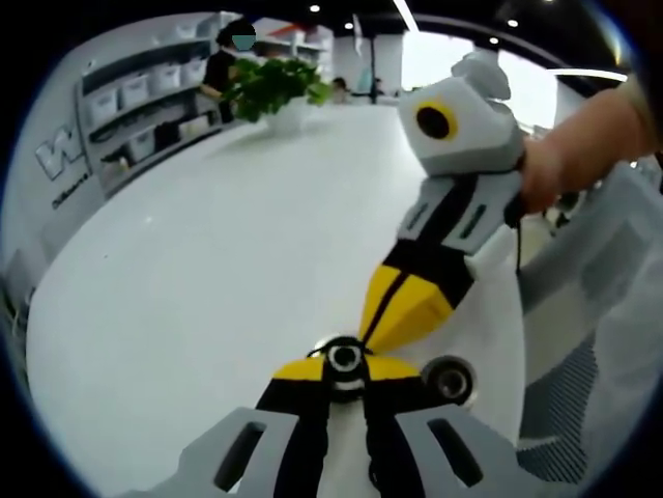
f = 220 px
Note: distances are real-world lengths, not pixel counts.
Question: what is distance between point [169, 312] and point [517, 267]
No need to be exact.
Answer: 37 centimeters

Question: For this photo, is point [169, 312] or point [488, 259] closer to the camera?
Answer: point [488, 259]

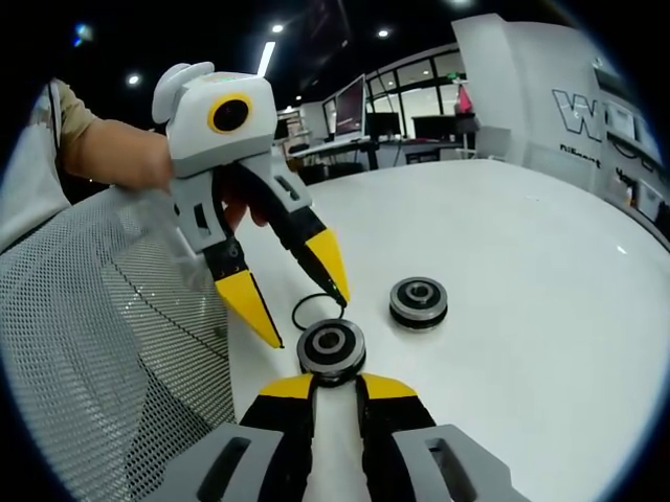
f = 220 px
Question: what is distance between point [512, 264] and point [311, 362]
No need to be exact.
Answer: 22 centimeters

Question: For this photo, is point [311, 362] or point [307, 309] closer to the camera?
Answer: point [311, 362]

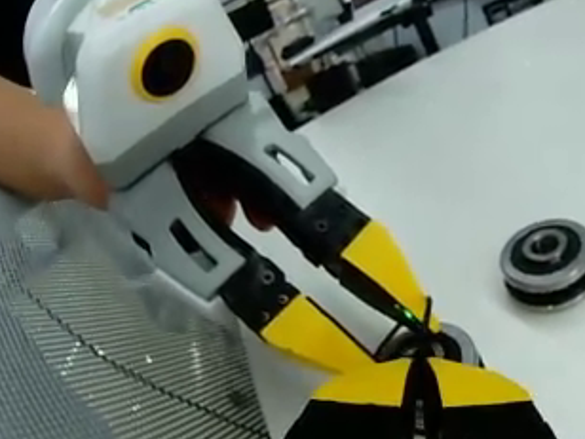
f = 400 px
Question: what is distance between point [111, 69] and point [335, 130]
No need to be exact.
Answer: 42 centimeters

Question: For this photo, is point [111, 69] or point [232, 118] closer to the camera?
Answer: point [111, 69]

